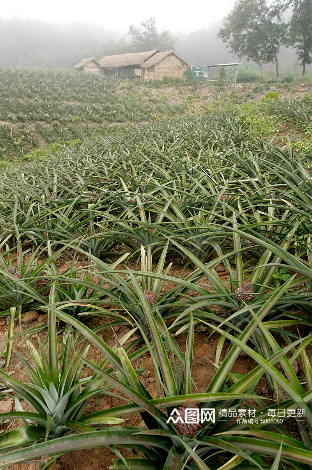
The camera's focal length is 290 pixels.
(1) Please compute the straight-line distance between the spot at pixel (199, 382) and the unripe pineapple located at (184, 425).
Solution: 0.402 metres
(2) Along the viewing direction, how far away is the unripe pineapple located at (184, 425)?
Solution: 0.879 metres
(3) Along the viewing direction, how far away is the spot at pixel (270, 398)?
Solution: 1.124 metres
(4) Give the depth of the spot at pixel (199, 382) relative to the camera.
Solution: 1.263 metres
